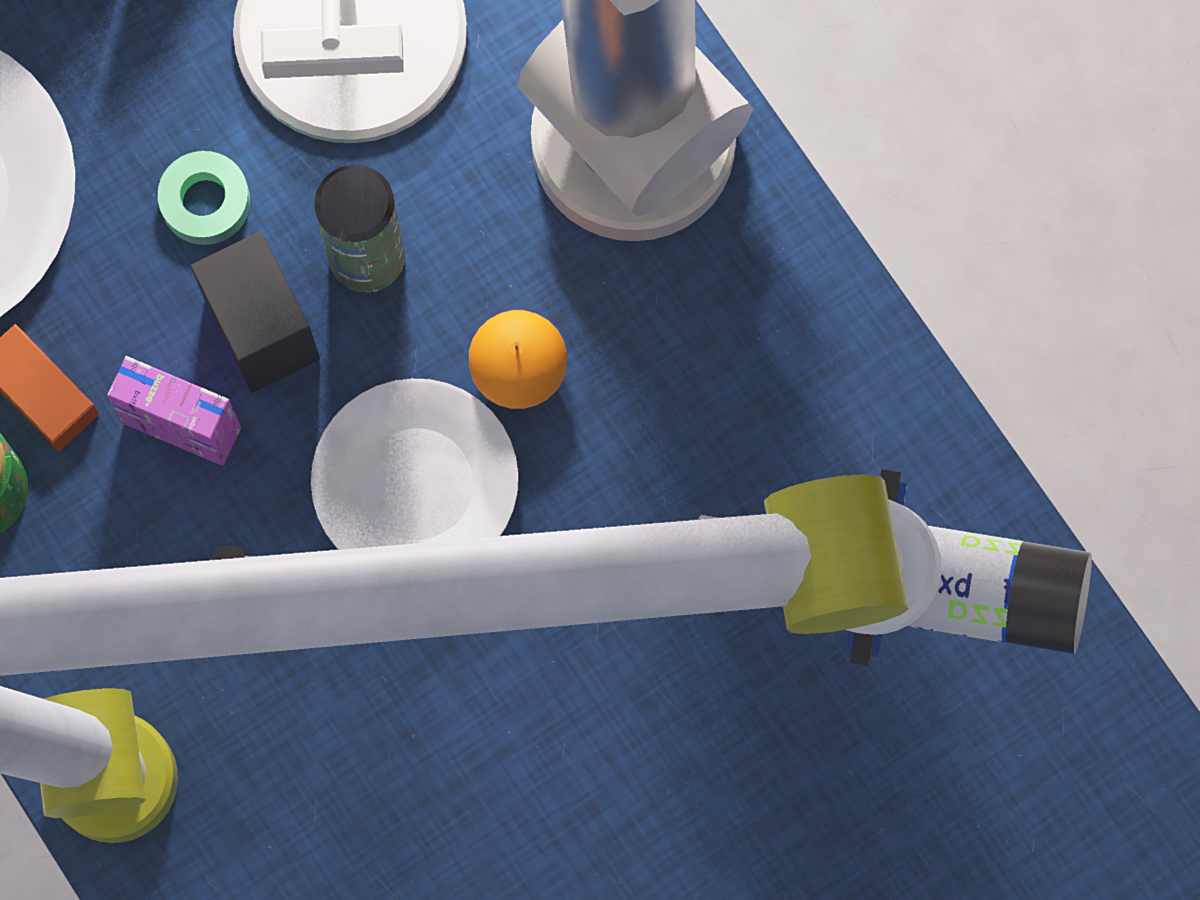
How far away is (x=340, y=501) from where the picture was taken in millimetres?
2361

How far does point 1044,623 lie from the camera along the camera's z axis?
199.4cm

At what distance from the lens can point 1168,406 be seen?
3.323 metres

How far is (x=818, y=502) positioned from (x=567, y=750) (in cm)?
58.0

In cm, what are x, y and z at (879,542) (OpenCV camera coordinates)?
(14.5, 4.8, 180.1)

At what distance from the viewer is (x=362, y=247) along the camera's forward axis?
2.294 meters

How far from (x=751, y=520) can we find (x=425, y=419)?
609 mm

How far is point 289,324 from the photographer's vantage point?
230.7 cm

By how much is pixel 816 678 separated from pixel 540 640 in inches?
7.44

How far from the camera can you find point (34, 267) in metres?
2.388

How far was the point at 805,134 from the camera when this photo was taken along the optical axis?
338.4 centimetres

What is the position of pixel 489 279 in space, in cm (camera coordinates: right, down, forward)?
(-7.7, -11.9, 240.8)

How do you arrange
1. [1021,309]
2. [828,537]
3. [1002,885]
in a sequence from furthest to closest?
1. [1021,309]
2. [1002,885]
3. [828,537]

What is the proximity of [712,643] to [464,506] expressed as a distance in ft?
0.635

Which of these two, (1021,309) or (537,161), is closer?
(537,161)

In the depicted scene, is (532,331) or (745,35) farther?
(745,35)

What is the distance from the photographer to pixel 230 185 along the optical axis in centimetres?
240.4
